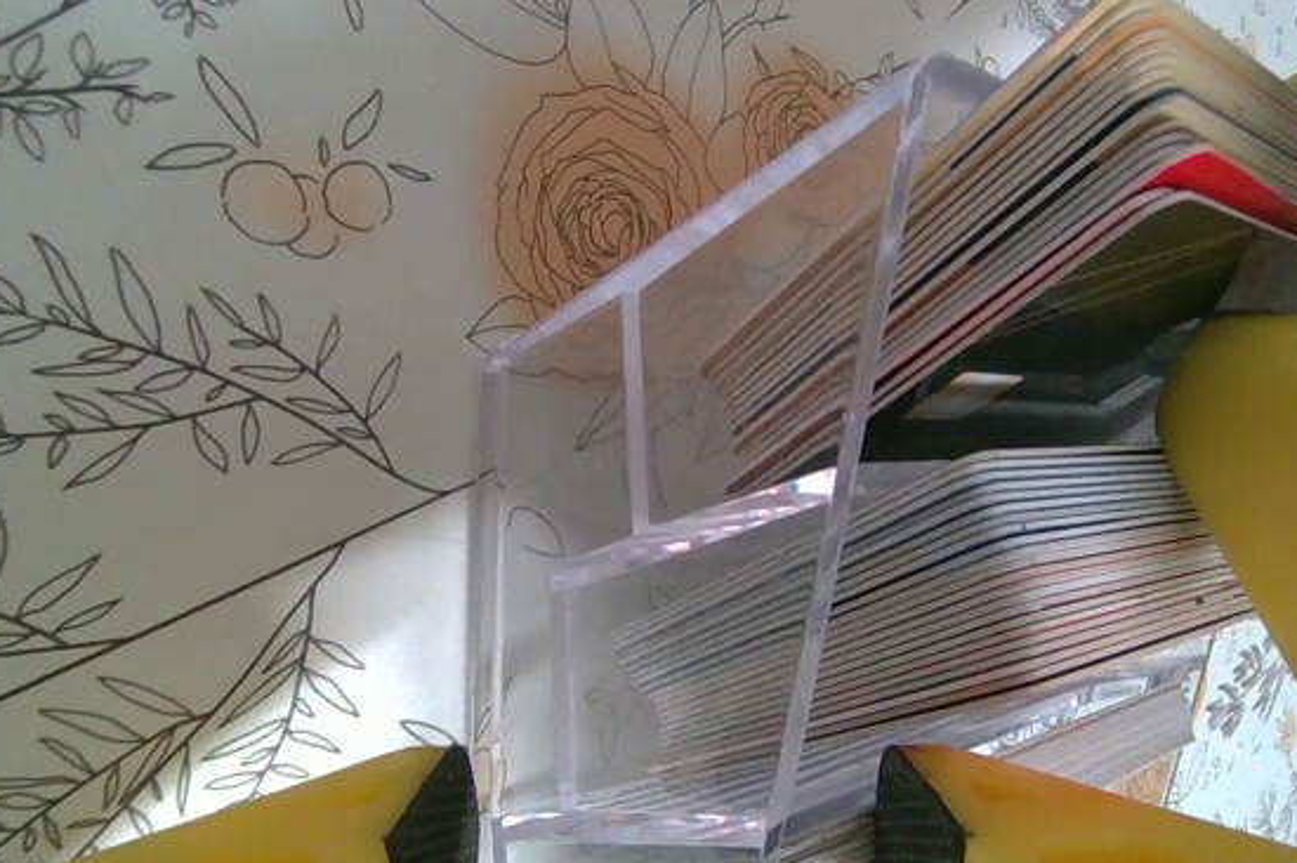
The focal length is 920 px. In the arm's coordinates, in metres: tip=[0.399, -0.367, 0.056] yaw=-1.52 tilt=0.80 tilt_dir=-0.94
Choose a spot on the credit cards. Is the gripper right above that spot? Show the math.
Credit cards: pixel (1003, 194)
Where the gripper would land: (494, 705)
Offset right in the image ≈ 0.011 m
Offset up in the image ≈ 0.056 m
Image right, in the arm's axes = (cos(yaw), sin(yaw)) = (cos(-1.52), sin(-1.52)) = (0.051, -0.999)
Image up, in the arm's axes = (-sin(yaw), cos(yaw)) = (0.999, 0.051)
Move = offset right · image right + offset up · image up = 0.011 · (0.051, -0.999) + 0.056 · (0.999, 0.051) = (0.057, -0.008) m
Target = tip + move = (0.399, -0.367) + (0.057, -0.008) = (0.456, -0.375) m
Distance to move = √(0.057² + (-0.008)²) = 0.058 m
Lined up (within 0.02 m)? 0.058 ≥ 0.02, so no
